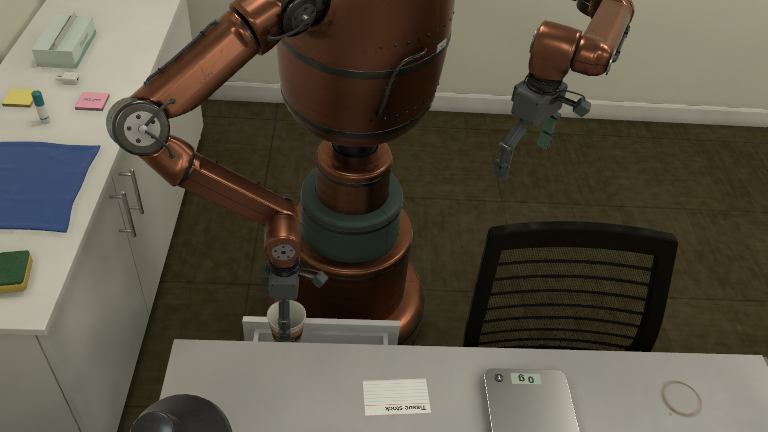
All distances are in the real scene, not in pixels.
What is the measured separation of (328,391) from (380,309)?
2.521ft

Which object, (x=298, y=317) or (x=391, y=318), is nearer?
(x=298, y=317)

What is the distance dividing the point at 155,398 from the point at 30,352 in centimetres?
69.6

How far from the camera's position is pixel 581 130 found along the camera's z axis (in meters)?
3.314

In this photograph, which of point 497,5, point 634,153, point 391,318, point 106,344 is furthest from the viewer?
point 634,153

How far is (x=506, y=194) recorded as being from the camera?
2.936 meters

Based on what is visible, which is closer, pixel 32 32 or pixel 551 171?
pixel 32 32

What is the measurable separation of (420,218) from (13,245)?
1577mm

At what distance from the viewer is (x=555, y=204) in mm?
2913

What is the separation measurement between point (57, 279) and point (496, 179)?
1.947 m

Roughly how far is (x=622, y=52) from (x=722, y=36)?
44.4cm

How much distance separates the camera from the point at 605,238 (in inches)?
59.57

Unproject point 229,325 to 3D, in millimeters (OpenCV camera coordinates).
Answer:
(-528, 374, 2341)

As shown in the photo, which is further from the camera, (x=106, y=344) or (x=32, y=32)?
(x=32, y=32)

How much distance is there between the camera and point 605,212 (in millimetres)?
2899

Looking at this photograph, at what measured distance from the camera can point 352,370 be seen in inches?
54.13

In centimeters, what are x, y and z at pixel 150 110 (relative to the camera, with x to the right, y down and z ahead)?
(-42.0, -19.0, 123.1)

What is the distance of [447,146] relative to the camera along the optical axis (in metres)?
3.147

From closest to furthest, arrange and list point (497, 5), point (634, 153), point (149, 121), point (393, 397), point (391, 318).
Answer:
point (149, 121) → point (393, 397) → point (391, 318) → point (497, 5) → point (634, 153)

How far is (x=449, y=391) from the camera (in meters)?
1.357

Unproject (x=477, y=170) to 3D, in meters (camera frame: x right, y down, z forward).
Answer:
(0.415, -0.202, 3.038)

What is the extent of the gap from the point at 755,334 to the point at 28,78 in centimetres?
258.8

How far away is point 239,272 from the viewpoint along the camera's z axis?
2514 millimetres
